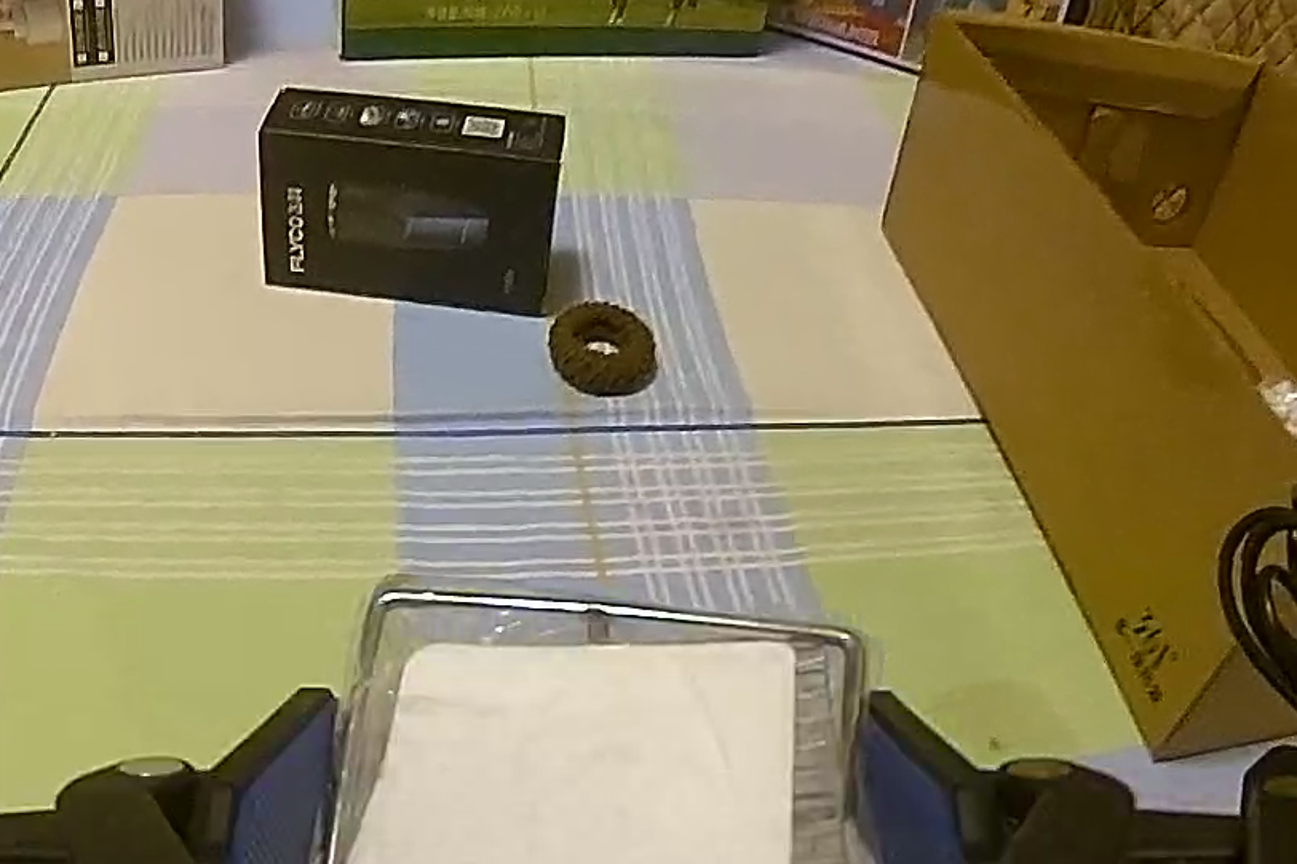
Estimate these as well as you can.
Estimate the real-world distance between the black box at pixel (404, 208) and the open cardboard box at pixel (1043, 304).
The actual distance between the black box at pixel (404, 208) and the open cardboard box at pixel (1043, 304) is close to 10.5 inches.

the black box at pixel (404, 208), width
Measured across, the black box at pixel (404, 208) comes to 3.5 inches.

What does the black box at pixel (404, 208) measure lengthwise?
The longest measurement of the black box at pixel (404, 208) is around 5.0 inches.

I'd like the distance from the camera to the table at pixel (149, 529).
In this image, the depth of the table at pixel (149, 529) is roughly 16.1 inches.

